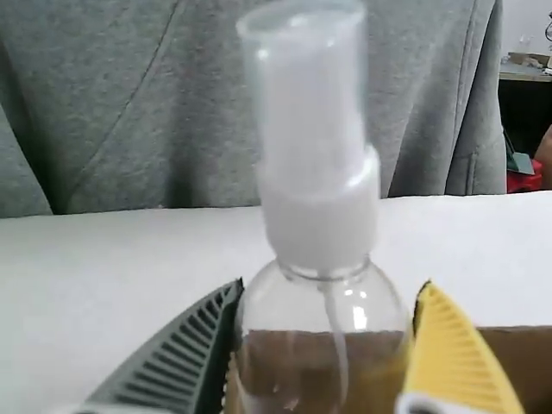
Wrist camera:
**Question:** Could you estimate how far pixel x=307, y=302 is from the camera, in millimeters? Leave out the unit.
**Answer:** 99

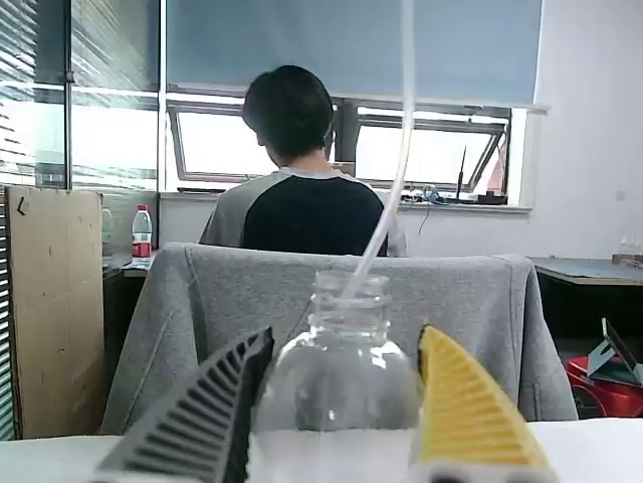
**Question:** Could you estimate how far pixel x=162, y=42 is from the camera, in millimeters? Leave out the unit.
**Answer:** 1817

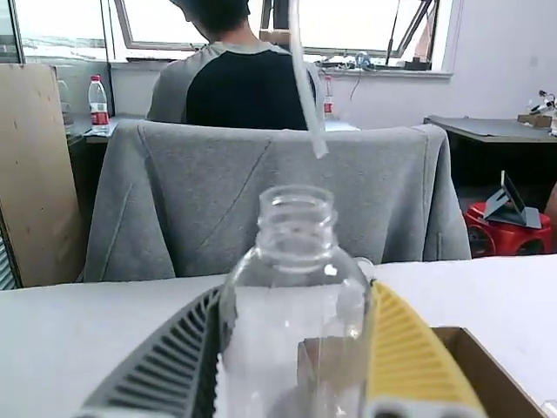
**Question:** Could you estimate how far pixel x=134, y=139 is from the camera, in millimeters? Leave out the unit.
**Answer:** 497

